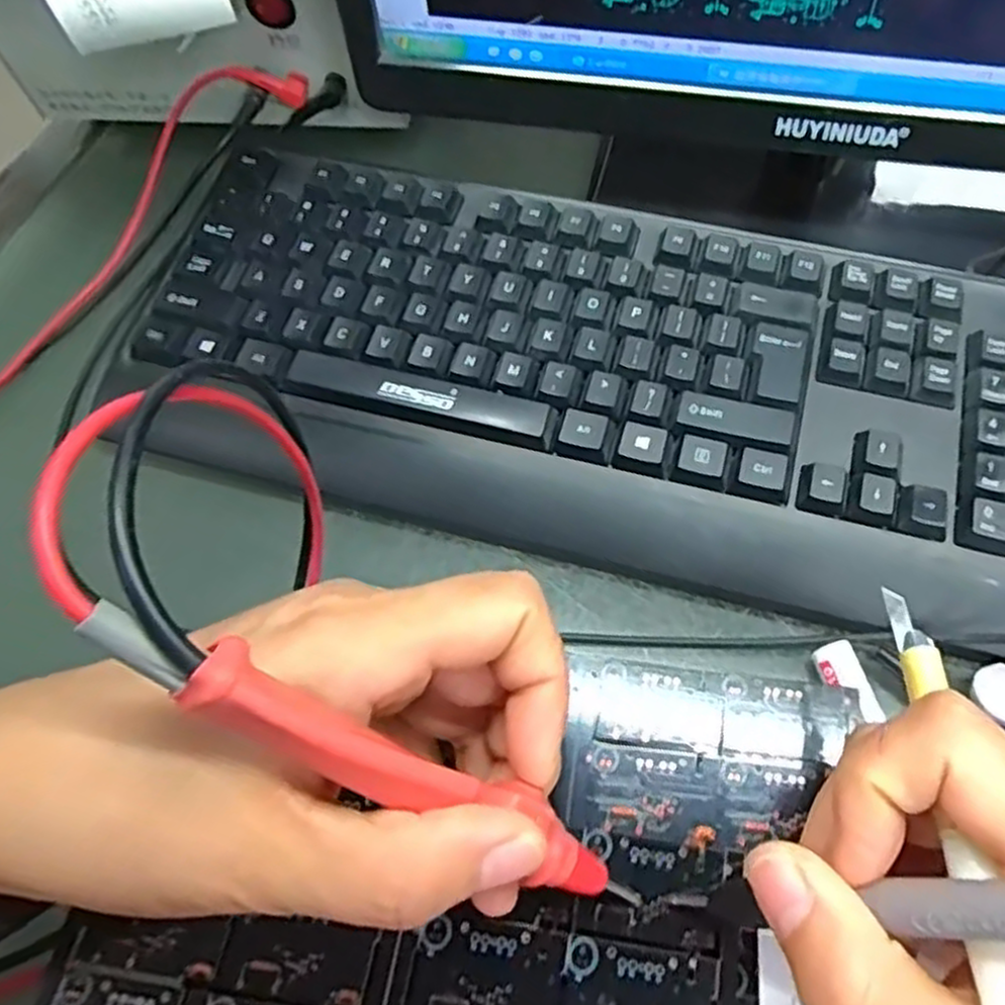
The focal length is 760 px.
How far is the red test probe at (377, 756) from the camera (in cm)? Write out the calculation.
Endpoints: (90, 614), (636, 895)
Real size: about 12.8 cm
Size in the image = sqrt((636 - 90)^2 + (895 - 614)^2) = 614 px
Depth = focal length * real size / size in the image = 760 * 12.8 / 614 = 15.8 cm
